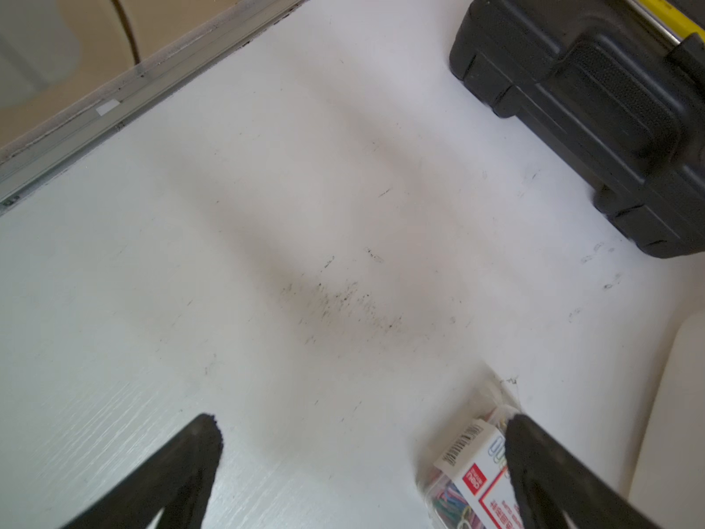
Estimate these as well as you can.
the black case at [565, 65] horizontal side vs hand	Right
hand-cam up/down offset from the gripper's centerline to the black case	111mm up
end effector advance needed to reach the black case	182mm
